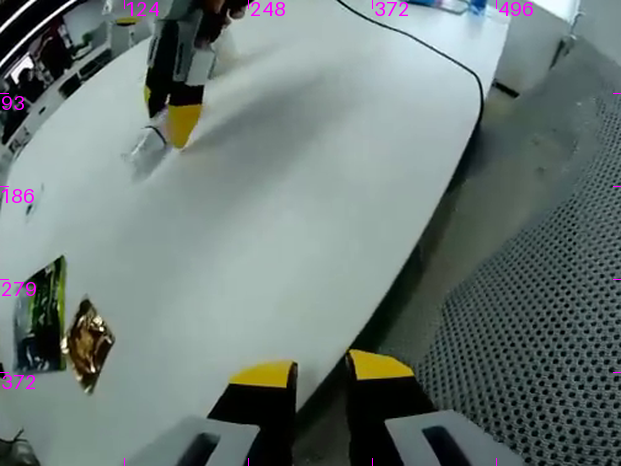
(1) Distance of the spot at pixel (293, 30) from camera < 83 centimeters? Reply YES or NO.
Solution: YES
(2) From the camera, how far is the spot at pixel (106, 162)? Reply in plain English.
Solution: Maybe 24.6 centimeters.
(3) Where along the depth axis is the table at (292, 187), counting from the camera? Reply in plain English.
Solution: Maybe 19.0 centimeters.
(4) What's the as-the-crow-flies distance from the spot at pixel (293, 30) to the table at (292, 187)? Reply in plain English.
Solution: The distance is about 40.7 centimeters.
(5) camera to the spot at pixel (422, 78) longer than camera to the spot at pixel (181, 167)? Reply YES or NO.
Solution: YES
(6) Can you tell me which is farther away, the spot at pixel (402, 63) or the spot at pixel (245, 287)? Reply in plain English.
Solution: I'd go with the spot at pixel (402, 63).
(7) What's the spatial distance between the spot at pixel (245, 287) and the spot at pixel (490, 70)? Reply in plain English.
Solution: That's roughly 46.2 centimeters.
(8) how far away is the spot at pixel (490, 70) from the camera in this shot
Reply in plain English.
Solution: 28.6 centimeters.
